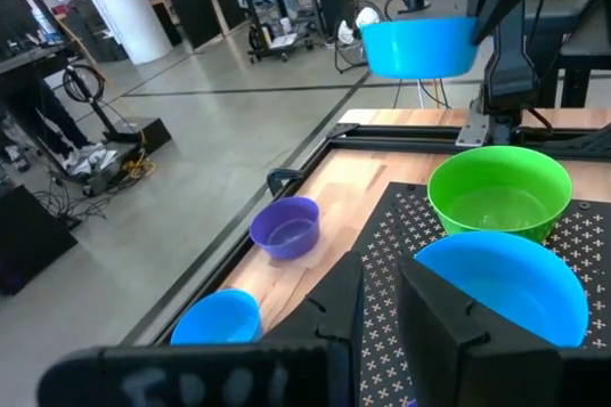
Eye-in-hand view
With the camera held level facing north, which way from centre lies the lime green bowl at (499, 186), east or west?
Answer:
east
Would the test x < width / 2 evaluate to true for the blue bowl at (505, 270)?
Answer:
no
